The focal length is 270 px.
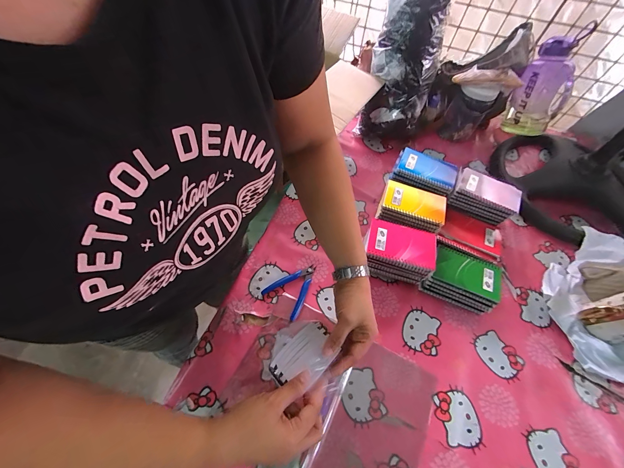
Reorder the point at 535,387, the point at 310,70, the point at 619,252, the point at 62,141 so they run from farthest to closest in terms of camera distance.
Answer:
the point at 619,252, the point at 535,387, the point at 310,70, the point at 62,141

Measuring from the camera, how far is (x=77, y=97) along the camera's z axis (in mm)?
146

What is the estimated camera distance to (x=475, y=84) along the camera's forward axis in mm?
731

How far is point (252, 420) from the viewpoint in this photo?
11.08 inches

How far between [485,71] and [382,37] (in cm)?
28.4

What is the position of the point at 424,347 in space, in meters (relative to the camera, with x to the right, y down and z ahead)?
(0.214, 0.216, 0.507)

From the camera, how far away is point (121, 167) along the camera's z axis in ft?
0.59

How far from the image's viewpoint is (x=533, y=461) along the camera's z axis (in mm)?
425

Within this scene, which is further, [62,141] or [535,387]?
[535,387]

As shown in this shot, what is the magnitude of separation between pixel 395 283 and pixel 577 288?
396mm

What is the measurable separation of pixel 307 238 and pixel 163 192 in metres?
0.42

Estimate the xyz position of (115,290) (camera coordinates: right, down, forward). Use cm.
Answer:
(-14.5, 4.2, 19.7)

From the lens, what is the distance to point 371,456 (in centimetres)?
41.2

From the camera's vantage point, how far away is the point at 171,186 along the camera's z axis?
21.0 centimetres

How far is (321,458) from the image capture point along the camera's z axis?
40.3cm

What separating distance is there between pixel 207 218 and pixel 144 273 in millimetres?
66

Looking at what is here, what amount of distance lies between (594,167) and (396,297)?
0.64 m

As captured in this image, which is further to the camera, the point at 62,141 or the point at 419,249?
the point at 419,249

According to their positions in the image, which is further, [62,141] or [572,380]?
[572,380]

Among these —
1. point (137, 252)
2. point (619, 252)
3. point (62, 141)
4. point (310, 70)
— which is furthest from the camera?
point (619, 252)

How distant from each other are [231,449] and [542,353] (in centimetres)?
57.9

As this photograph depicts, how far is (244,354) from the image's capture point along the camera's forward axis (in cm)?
47.9

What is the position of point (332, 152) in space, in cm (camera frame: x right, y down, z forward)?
(2.8, -11.2, 36.8)
